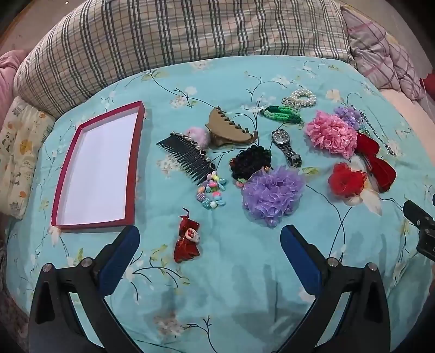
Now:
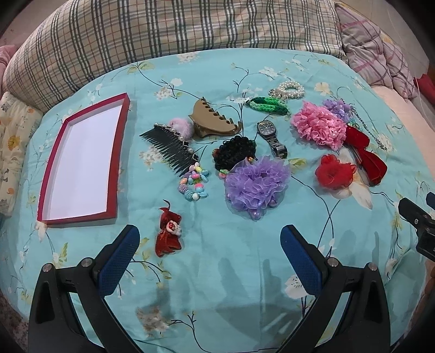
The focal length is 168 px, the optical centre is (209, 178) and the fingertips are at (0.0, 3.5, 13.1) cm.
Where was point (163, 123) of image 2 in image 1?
[179, 131]
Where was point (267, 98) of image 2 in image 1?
[280, 107]
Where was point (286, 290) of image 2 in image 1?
[300, 295]
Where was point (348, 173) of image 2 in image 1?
[359, 181]
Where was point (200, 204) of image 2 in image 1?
[218, 212]
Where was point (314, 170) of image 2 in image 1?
[327, 178]
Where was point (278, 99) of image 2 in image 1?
[291, 107]
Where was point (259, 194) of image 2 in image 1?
[276, 202]
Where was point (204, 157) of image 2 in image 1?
[221, 166]
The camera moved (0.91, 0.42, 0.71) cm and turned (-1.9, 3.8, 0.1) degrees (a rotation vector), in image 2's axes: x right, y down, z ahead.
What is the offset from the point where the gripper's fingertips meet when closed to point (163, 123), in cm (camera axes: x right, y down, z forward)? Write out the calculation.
Same point in image 1: (179, 131)
Lens distortion: small
With the camera's turn undone = (179, 131) rotated by (1.9, -3.8, -0.1) degrees = (167, 124)
Parallax in x = 167 - 163 = 4 px, too small to triangulate
Estimated depth ≈ 30.4 cm
Right of the camera ≈ -8.9 cm
Down from the camera ≈ -10.7 cm
Offset = (right, down, depth) - fingertips = (-8.9, -10.7, 30.4) - (0.0, 3.5, 13.1) = (-8.9, -14.2, 17.3) cm
If I closed now, would that point be between the fingertips? no
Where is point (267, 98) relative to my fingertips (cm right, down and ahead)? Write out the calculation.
Same point in image 1: (280, 107)
Lens distortion: too large to triangulate
Estimated depth ≈ 27.9 cm
Right of the camera ≈ 10.9 cm
Down from the camera ≈ -15.1 cm
Offset = (right, down, depth) - fingertips = (10.9, -15.1, 27.9) - (0.0, 3.5, 13.1) = (10.9, -18.6, 14.8) cm
If I closed now, would that point be between the fingertips? no
